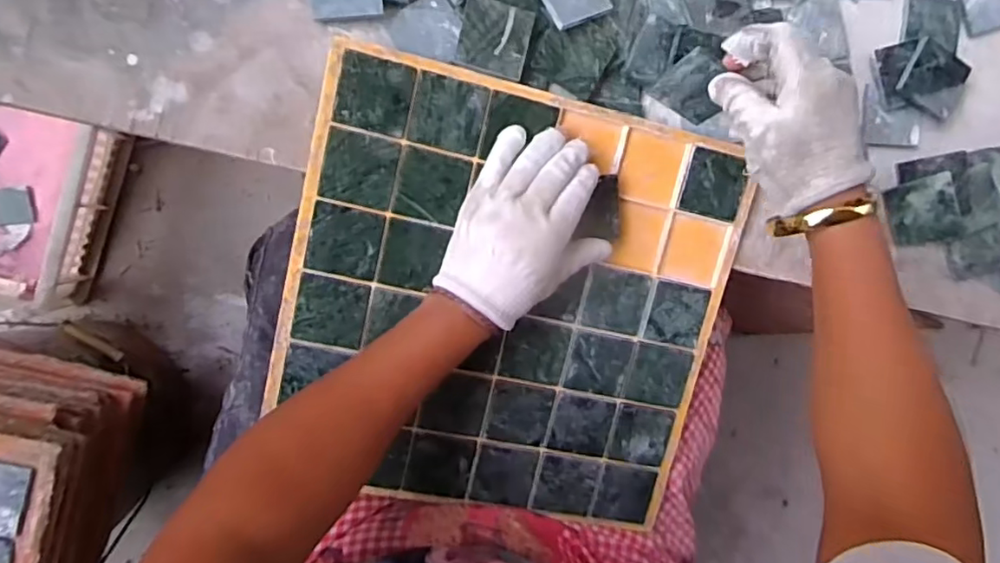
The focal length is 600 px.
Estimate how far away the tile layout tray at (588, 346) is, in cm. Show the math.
Opposite edges: (290, 250), (703, 356)
True span ~ 31.7 cm
Apparent span = sqrt((703 - 290)**2 + (356 - 250)**2) = 426 px
Distance from the camera = focal length * true span / apparent span = 600 * 31.7 / 426 = 44.6 cm
